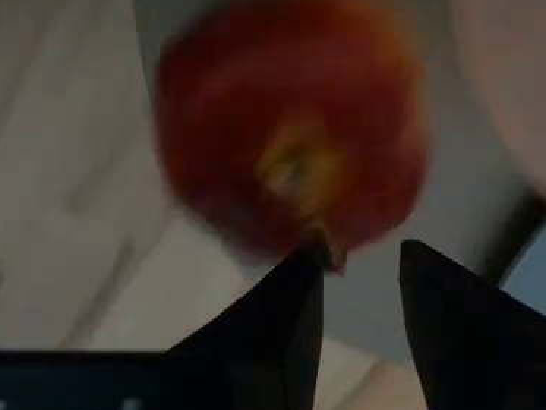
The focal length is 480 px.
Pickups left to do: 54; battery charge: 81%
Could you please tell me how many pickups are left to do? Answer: There are 54 pickups left to do.
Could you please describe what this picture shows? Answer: A dim, blurry view shows a round red and yellow fruit over a grey area, with black gripper fingers in front and part of a pale pinkish rounded object at the upper right.
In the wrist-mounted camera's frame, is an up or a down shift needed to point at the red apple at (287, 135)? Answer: up
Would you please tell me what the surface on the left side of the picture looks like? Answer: It is a pale surface with a wood-grain look.
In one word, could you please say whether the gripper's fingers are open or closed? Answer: Open.
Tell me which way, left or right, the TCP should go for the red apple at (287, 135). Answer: left
